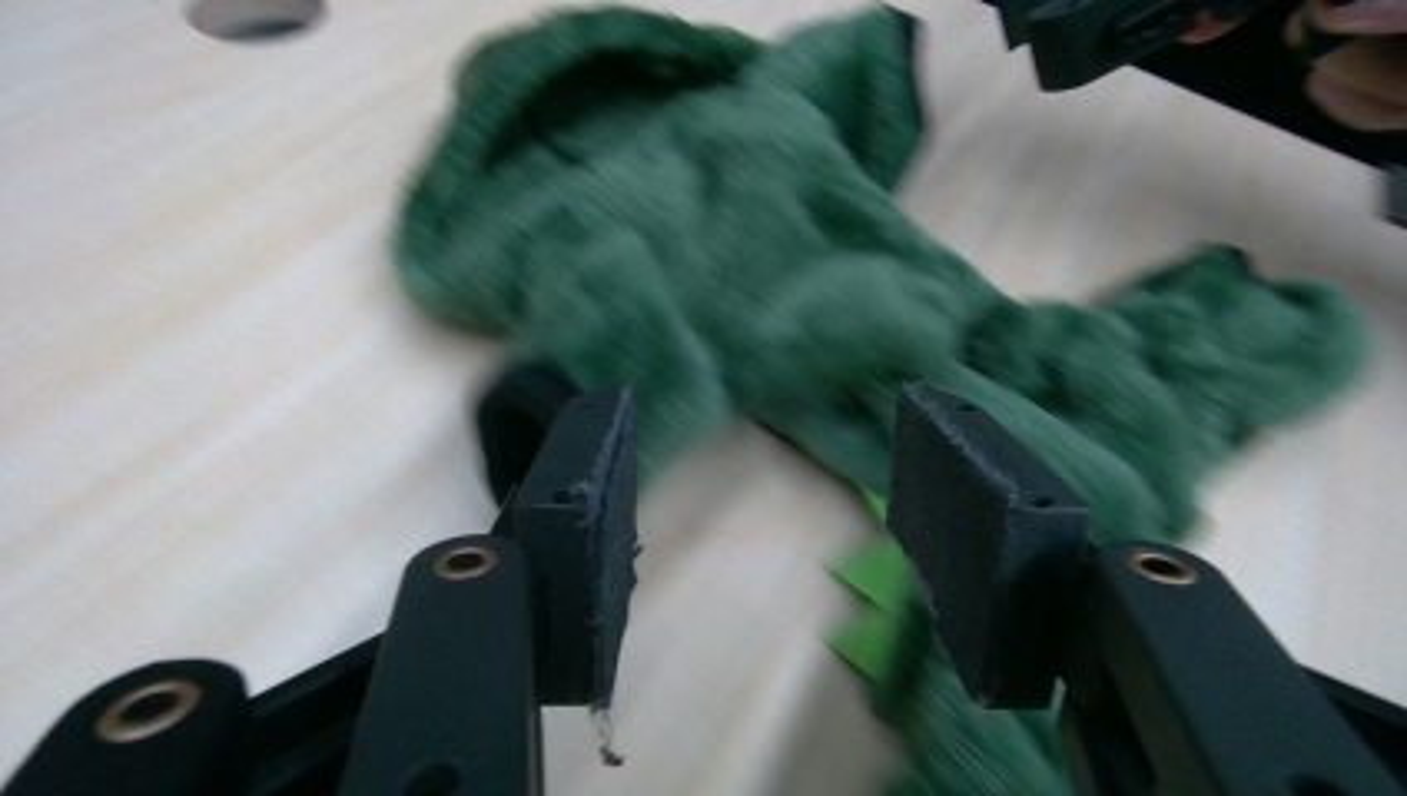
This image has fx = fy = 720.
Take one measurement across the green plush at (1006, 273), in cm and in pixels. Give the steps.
Physical size ≈ 28.3 cm
Edge pixels: (409, 195), (1356, 320)
Size in pixels = √((1356 − 409)² + (320 − 195)²) = 955 px
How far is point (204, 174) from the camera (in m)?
0.231
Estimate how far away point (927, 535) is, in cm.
9.3
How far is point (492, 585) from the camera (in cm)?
6.6
